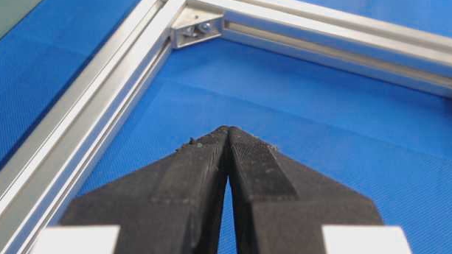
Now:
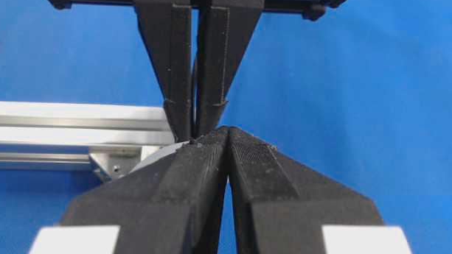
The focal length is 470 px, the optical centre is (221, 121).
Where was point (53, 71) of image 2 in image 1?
[415, 23]
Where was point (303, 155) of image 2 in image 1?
out of view
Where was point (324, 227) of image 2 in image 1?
on the gripper
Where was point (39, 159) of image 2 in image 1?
[427, 80]
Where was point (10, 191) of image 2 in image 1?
[397, 100]
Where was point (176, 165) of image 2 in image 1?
on the gripper
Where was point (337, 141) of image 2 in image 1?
out of view
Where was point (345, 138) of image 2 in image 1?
out of view
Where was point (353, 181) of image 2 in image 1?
out of view
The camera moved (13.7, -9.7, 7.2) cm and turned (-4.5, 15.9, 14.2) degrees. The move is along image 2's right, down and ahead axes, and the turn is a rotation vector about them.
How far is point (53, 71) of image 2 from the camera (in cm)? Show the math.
In image 1: (415, 23)
Lens distortion: small
With the camera's turn undone = (415, 23) rotated by (4.5, -15.9, -14.2) degrees = (246, -36)
Parallax in x = 246 - 53 = 193 px
Pixels from centre = 246 - 221 = 25 px
Depth = (focal length × move right - pixels from centre × move ahead) / parallax = (470 × 13.7 - 25 × 7.2) / 193 = (6439 - 180) / 193 = 6259 / 193 = 32.4 cm
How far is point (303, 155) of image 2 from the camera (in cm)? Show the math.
In image 1: out of view, so can't triangulate
Estimated depth ≈ 29.8 cm
